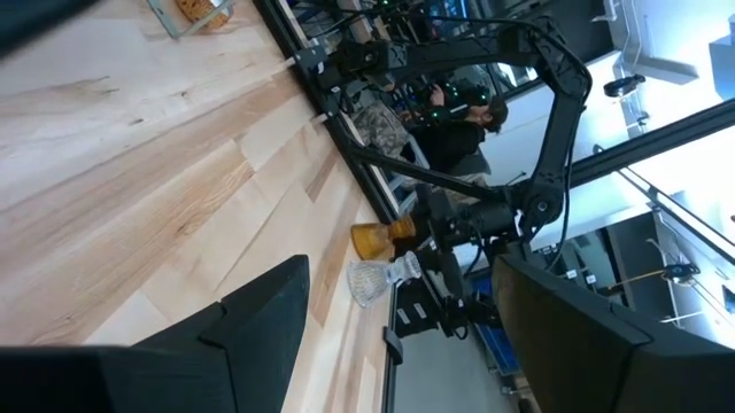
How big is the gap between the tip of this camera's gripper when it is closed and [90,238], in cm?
22.0

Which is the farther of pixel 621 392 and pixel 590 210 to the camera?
pixel 590 210

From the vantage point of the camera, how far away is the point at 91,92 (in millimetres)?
271

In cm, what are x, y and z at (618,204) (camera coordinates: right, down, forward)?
(271.1, -5.9, 402.4)

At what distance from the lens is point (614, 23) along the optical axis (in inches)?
153.81

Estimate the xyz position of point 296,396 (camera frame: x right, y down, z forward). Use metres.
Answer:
(-0.069, 0.174, 0.344)

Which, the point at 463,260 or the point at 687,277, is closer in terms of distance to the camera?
the point at 463,260

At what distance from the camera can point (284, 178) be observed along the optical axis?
1.609 ft

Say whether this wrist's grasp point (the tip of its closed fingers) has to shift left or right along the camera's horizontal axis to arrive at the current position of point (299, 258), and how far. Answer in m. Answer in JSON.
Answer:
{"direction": "left", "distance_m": 0.030}

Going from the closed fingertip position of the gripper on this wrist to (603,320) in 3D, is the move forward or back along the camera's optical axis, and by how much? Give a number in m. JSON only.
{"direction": "back", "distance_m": 0.043}

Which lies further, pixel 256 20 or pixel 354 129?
pixel 354 129

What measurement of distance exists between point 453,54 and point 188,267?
0.512 m

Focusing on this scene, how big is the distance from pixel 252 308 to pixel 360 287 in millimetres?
498

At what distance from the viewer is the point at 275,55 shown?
24.74 inches

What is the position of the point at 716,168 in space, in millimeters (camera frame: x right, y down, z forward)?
(2959, -361, 3144)

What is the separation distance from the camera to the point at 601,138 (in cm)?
421.4

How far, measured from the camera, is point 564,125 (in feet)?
1.786

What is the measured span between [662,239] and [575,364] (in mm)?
5415

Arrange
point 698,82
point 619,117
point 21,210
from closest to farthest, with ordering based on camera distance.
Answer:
point 21,210 → point 698,82 → point 619,117

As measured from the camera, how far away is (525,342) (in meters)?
0.089

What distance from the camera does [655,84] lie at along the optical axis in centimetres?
362.1

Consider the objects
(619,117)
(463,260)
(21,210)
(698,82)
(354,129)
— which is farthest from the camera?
(619,117)

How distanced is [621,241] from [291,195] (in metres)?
5.040

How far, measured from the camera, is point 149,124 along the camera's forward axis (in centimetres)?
31.1

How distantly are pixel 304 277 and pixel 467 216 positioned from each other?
1.705 ft

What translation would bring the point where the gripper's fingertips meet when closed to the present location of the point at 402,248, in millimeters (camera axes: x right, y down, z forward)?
(43, 45, 510)

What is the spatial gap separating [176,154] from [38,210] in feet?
0.422
